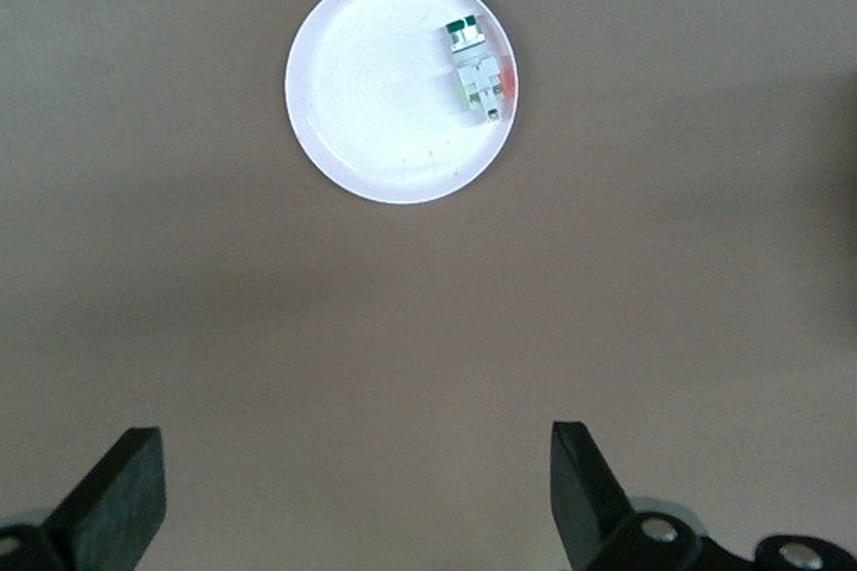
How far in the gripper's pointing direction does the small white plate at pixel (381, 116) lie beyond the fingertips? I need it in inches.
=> about 15.2 inches
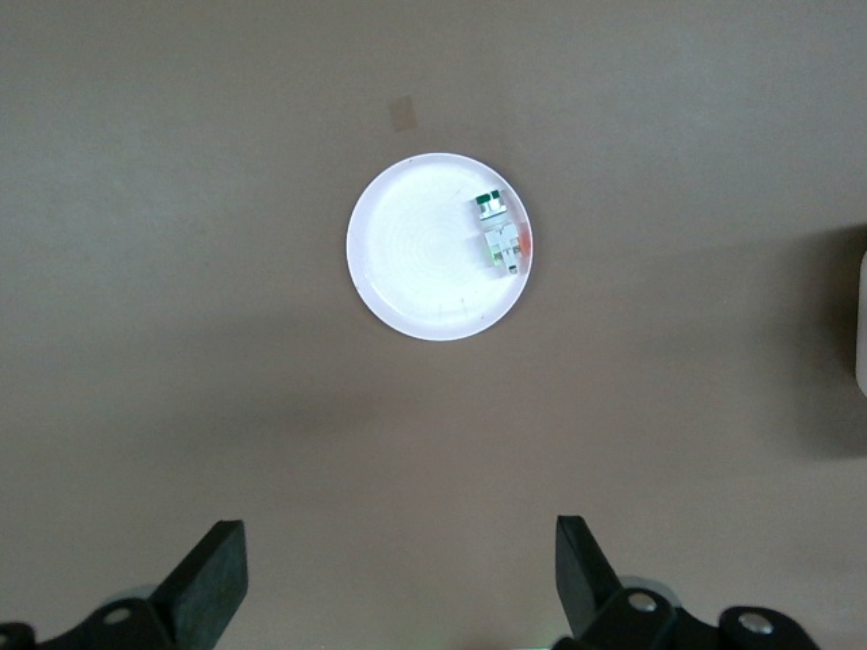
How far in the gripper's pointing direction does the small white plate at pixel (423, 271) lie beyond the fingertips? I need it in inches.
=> about 15.2 inches
